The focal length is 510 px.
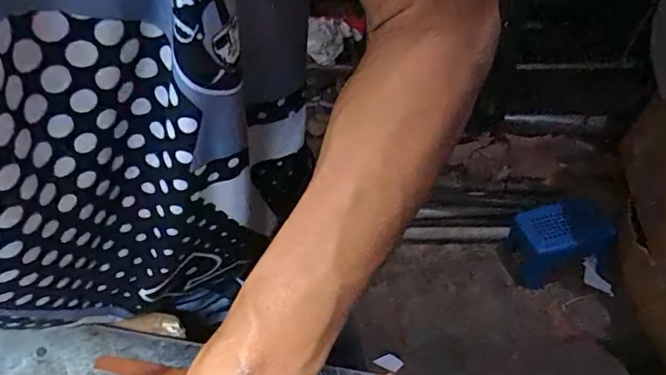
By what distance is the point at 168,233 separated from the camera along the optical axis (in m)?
0.31

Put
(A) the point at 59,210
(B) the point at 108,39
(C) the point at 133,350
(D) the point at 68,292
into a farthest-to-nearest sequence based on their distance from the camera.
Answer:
(C) the point at 133,350 > (D) the point at 68,292 > (A) the point at 59,210 > (B) the point at 108,39

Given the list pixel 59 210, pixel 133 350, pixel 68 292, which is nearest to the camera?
pixel 59 210

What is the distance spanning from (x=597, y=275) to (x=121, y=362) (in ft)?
4.67

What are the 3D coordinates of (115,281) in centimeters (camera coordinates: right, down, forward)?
(-14.3, 6.4, 34.1)

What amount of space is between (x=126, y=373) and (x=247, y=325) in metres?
0.19

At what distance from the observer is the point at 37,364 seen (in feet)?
1.26

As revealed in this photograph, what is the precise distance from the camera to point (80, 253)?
0.945 feet

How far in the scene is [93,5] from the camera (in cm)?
20.6

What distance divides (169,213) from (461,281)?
133.5 centimetres

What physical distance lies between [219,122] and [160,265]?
0.13m

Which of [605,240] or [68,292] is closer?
[68,292]

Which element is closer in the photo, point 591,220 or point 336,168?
point 336,168

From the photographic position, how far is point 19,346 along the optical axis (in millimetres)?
393

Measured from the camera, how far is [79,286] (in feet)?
1.02

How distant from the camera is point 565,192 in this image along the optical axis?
1.61 meters

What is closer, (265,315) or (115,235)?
(265,315)

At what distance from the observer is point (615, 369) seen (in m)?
1.22

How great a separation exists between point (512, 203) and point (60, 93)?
1.55 metres

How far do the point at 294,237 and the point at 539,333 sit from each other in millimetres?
1301

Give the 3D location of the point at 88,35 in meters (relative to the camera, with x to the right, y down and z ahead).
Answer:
(-0.094, -0.058, 0.212)

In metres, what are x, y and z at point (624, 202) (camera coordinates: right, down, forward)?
(0.826, 0.046, 1.383)

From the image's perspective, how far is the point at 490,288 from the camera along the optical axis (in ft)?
4.83
